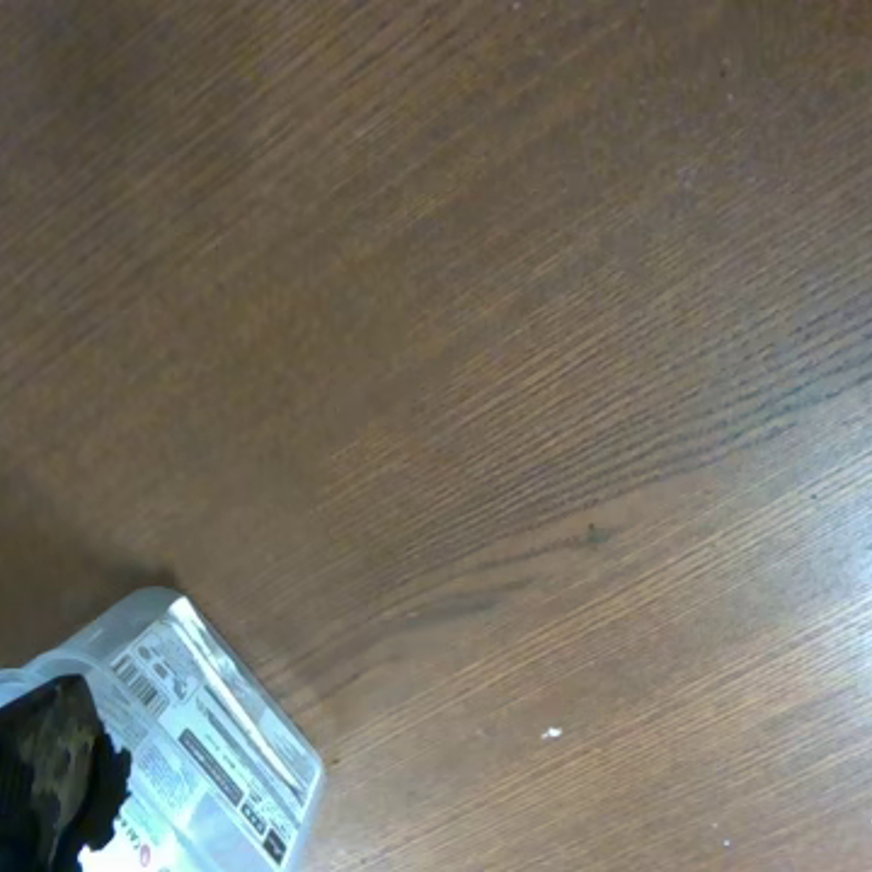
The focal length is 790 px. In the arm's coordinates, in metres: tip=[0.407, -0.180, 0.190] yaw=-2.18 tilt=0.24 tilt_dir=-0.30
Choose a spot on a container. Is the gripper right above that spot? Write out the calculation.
Container: at (219, 810)
Where the gripper would land: (520, 421)
Offset right in the picture ≈ -0.094 m
Offset up in the picture ≈ -0.117 m
Picture right, in the arm's axes = (cos(yaw), sin(yaw)) = (cos(-2.18), sin(-2.18)) = (-0.572, -0.820)
Picture up, in the arm's axes = (-sin(yaw), cos(yaw)) = (0.820, -0.572)
Move = offset right × picture right + offset up × picture up = -0.094 × (-0.572, -0.820) + (-0.117) × (0.820, -0.572) = (-0.042, 0.144) m
Target = tip + move = (0.407, -0.180) + (-0.042, 0.144) = (0.365, -0.036) m
Distance to move = √((-0.042)² + 0.144²) = 0.150 m
Lined up (within 0.02 m)? 0.150 ≥ 0.02, so no
